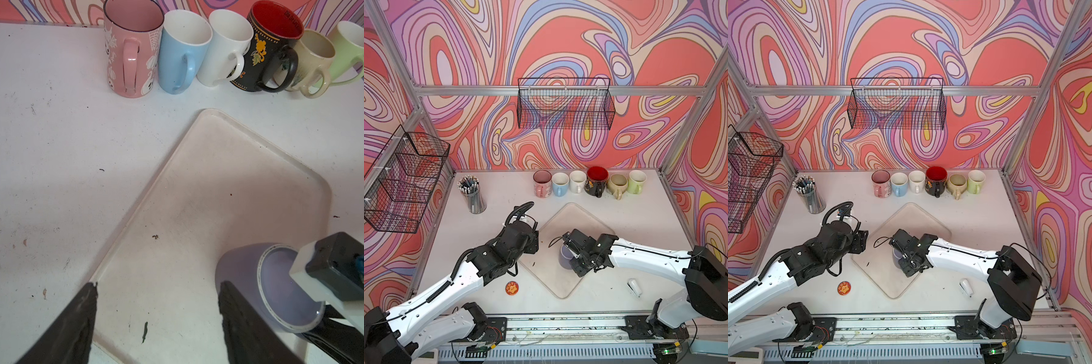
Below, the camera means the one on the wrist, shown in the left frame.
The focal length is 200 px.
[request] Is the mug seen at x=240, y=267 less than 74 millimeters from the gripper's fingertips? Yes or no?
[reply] no
